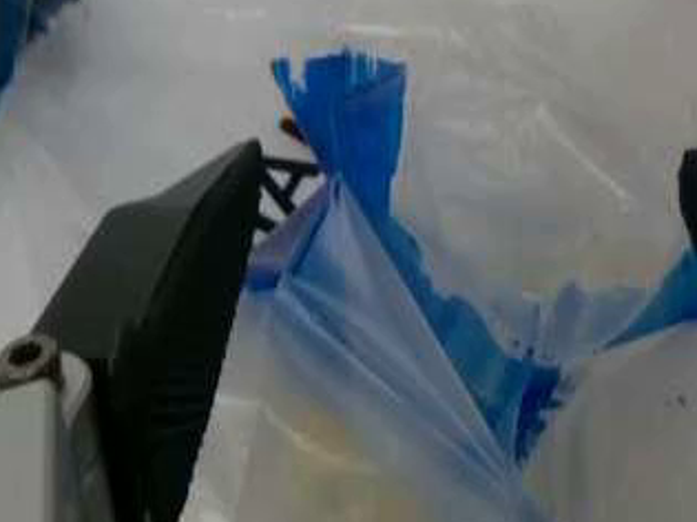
How far does the camera sit from the point at <492, 23>? Roughly is fine.
Answer: around 32 cm
Please report the distance between the lens and the point at <678, 12>. Roughly is fine.
Answer: around 37 cm
How far does the point at <616, 251> lie from the point of view of this shot? Roughly is fine.
Answer: around 36 cm
Please tell me the depth of the point at <206, 49> as seen from the camera. Roughly is fine.
Answer: around 27 cm
Let me know the depth of the point at <591, 127>. Roughly is fine.
Answer: around 35 cm
